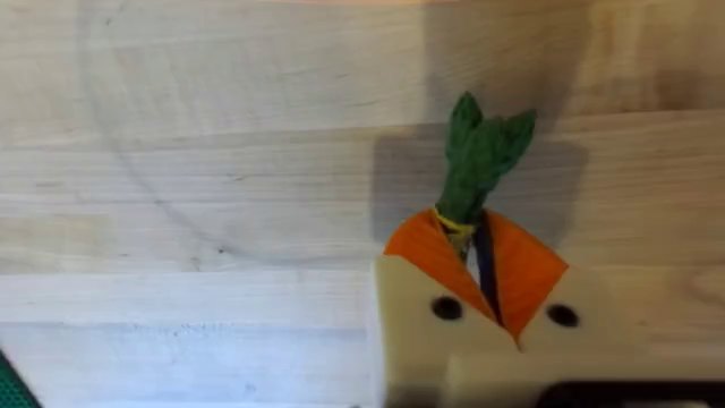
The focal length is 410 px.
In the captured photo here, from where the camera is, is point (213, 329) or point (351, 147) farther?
point (213, 329)

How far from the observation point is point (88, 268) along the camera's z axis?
281 mm

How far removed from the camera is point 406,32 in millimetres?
185

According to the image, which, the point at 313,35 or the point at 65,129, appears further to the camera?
the point at 65,129

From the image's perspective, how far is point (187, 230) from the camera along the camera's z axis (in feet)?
0.842

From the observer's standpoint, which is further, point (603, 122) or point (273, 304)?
point (273, 304)

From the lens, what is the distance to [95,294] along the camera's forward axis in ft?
0.963

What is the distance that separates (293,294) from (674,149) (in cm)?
22.8

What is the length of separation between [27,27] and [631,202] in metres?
0.317

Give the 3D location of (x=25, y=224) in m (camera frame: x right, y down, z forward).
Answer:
(-0.216, 0.011, 0.266)

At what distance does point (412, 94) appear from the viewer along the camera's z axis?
7.85 inches

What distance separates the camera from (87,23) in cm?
19.7

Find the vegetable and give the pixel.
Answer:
(476,159)

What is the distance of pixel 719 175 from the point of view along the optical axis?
205 millimetres

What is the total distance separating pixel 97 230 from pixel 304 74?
173 mm

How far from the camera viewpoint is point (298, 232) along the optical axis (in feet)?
0.817

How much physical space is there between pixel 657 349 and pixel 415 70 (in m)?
0.243

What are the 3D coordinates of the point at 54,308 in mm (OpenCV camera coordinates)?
(-226, 75, 306)
